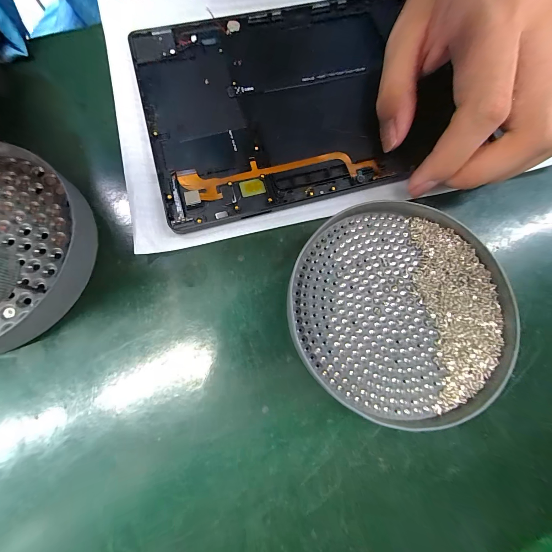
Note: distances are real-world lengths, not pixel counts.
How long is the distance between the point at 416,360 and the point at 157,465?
0.452 feet

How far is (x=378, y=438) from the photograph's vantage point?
129mm

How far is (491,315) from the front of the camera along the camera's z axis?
13.4 centimetres

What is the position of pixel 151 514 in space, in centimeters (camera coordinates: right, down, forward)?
(-5.8, 11.1, 12.0)

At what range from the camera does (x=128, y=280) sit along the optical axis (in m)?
0.146

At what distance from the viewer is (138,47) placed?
0.179 metres

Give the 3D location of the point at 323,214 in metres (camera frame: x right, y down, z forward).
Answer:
(0.029, -0.038, 0.158)

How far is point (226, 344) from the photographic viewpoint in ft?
0.457

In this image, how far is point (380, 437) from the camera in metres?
0.129

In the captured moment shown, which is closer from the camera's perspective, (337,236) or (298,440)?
(298,440)

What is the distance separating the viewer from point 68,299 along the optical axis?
0.461 feet

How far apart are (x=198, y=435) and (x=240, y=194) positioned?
135 mm

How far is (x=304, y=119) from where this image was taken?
0.580 ft

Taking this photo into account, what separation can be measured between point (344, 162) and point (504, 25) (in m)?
0.085

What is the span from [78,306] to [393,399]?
0.174 metres

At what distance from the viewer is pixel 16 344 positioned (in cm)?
13.3

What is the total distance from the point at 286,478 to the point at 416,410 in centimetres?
7.1

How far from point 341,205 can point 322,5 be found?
17.1 centimetres

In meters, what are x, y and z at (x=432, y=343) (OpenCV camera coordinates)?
(0.082, 0.035, 0.134)
